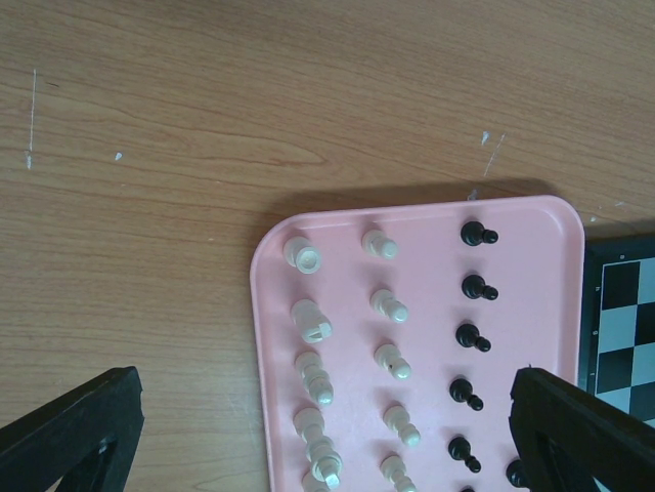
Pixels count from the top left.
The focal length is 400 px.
I want to know how far the spot at pixel [86, 294] is from the camera.
Roughly 20.8 centimetres
Tell me the distance between the camera and the pink tray seen at [338, 219].
Roughly 23.1 centimetres
Okay, the spot at pixel [102, 242] versus the spot at pixel [344, 458]: which one's closer to the camera?
The spot at pixel [102, 242]
What is the depth value of the spot at pixel [518, 335]?
Roughly 27.6 centimetres
Please tell me the depth of the spot at pixel [233, 126] as seen from the camera.
Roughly 21.4 centimetres
